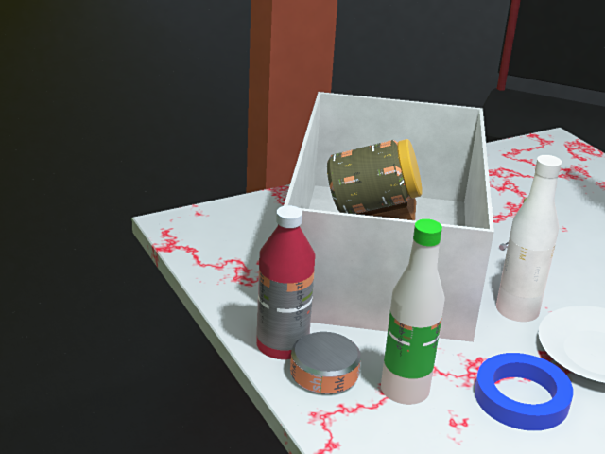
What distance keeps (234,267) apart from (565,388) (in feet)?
1.611

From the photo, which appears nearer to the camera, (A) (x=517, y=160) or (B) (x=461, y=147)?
(B) (x=461, y=147)

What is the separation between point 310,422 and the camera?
1.065 meters

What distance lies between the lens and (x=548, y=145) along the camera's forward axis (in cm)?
174.3

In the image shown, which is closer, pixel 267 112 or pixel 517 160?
pixel 517 160

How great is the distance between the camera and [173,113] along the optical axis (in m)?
4.045

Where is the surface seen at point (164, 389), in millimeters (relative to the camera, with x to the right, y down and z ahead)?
(-374, 441, 2508)

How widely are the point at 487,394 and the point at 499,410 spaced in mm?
23

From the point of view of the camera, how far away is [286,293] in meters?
1.106

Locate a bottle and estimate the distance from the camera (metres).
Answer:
[530, 246], 1.194 metres

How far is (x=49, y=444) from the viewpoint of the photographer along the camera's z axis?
7.581 feet

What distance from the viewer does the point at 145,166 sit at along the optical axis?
11.833 ft

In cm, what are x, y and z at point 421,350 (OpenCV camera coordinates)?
(13.6, 14.2, 105.8)

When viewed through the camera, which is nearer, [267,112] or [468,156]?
[468,156]

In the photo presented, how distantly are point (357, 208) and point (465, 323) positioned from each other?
20.5 centimetres

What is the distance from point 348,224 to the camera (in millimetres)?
1144

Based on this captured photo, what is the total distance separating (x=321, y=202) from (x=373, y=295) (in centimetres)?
33.9

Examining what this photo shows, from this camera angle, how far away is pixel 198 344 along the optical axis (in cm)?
268.0
